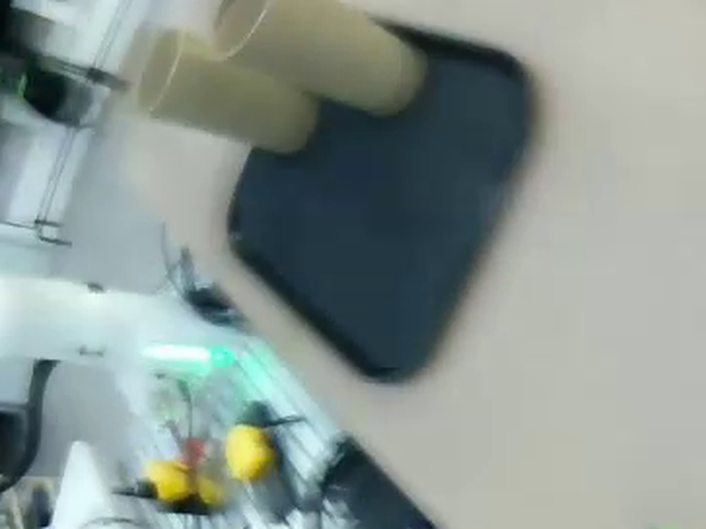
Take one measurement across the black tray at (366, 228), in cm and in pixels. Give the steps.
Physical size ≈ 26.2 cm
Edges: (307, 321), (449, 38)
Apparent size = √((449 - 307)² + (321 - 38)²) = 317 px
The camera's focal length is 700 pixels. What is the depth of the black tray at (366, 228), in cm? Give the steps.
Distance from the camera = focal length × physical size / apparent size = 700 × 26.2 / 317 = 57.9 cm
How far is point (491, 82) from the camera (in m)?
0.48
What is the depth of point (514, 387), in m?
0.45
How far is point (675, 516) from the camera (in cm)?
36.1
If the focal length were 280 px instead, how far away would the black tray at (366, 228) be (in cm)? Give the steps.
Distance from the camera = focal length × physical size / apparent size = 280 × 26.2 / 317 = 23.1 cm
